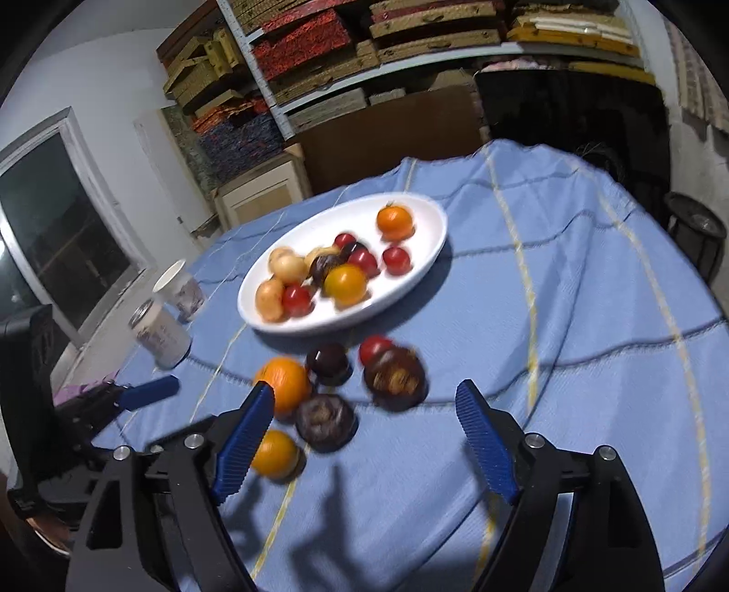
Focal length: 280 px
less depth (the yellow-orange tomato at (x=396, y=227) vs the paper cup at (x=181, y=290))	The yellow-orange tomato.
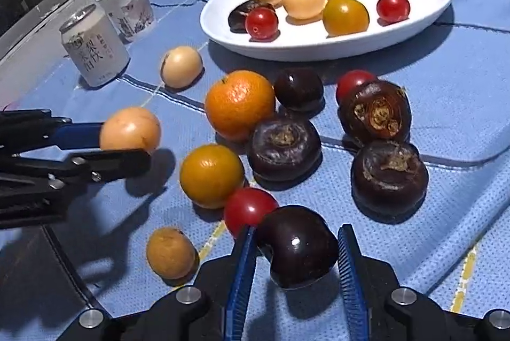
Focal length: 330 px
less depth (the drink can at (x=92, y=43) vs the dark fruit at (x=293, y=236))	The dark fruit.
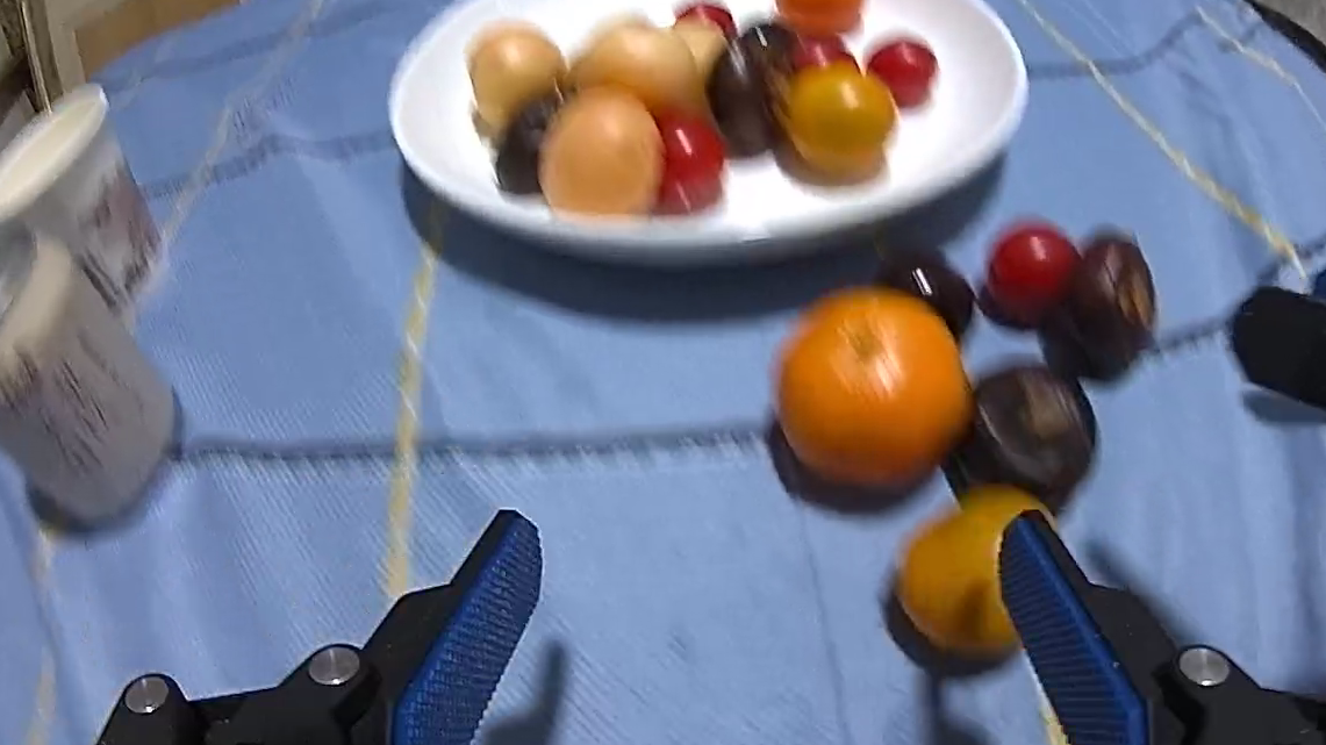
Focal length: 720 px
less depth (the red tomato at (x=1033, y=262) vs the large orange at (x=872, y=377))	The large orange.
